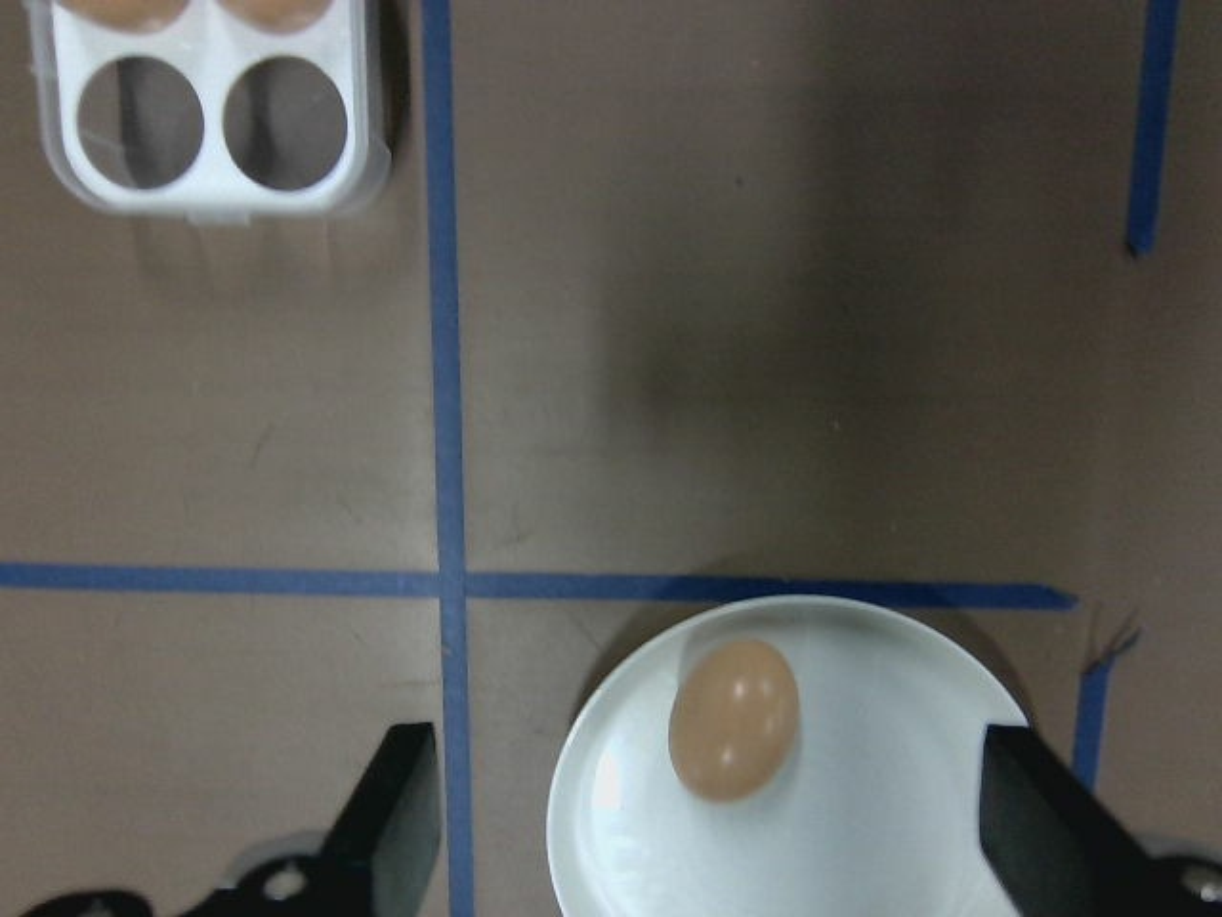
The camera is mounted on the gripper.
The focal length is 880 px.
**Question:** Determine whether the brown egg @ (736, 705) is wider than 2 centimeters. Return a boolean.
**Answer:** True

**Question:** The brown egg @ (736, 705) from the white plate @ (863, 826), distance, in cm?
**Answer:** About 7.9 centimeters.

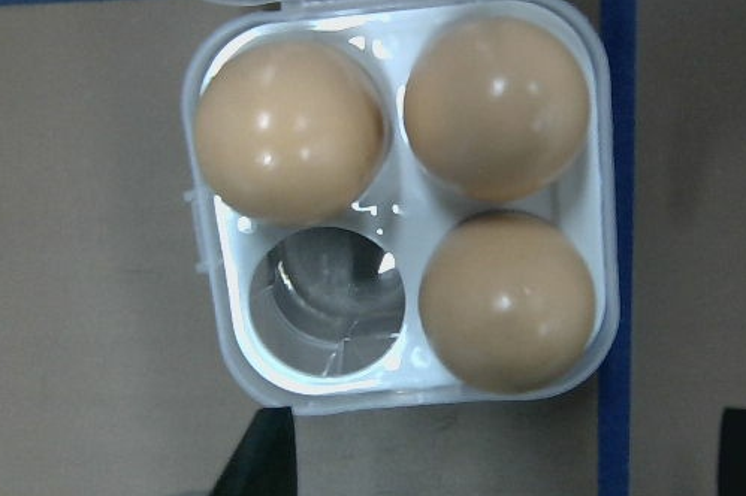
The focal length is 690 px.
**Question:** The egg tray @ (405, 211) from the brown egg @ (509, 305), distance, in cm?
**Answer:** About 3.7 centimeters.

